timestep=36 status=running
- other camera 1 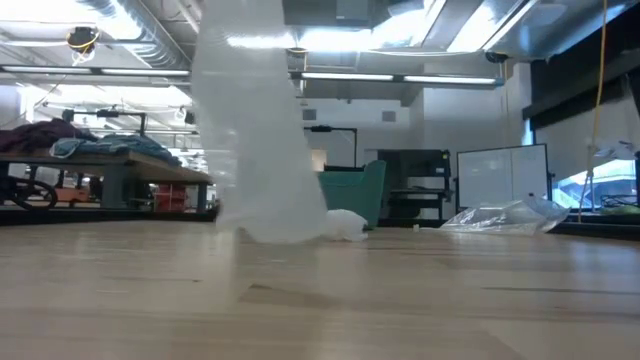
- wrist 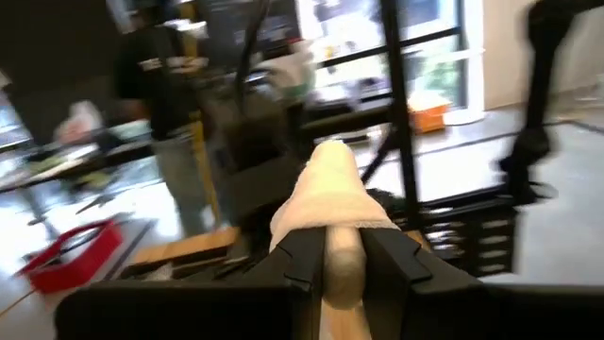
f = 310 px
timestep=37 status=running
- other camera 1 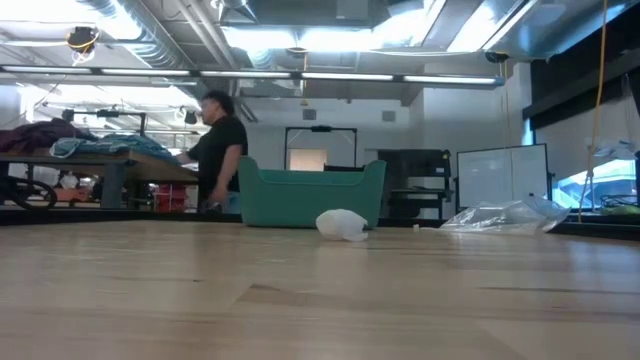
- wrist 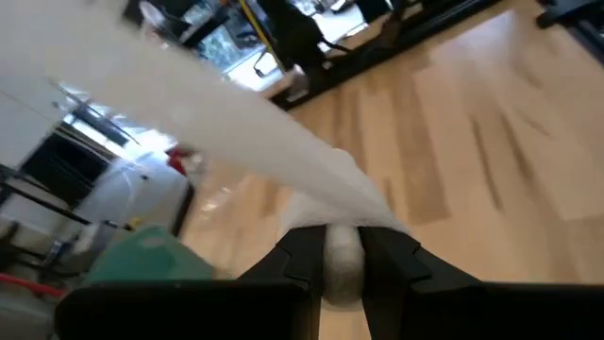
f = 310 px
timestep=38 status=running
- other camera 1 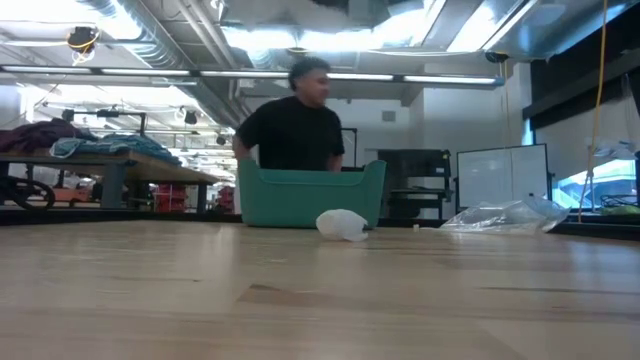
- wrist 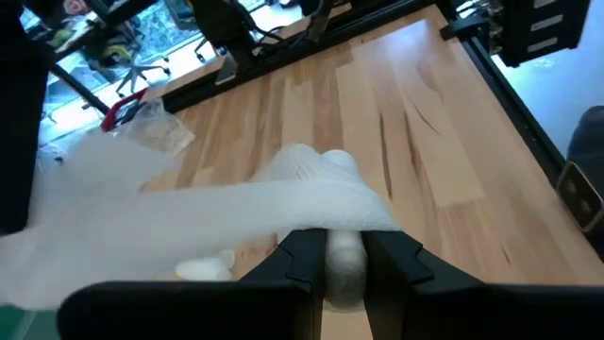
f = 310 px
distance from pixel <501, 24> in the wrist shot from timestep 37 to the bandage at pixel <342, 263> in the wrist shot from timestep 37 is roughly 0.53 m
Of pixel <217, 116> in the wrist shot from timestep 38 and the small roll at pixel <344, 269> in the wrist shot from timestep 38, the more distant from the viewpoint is pixel <217, 116> in the wrist shot from timestep 38.
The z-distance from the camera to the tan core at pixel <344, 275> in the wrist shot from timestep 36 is 0.08 m.
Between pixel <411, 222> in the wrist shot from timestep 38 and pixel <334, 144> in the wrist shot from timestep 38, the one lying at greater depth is pixel <334, 144> in the wrist shot from timestep 38.
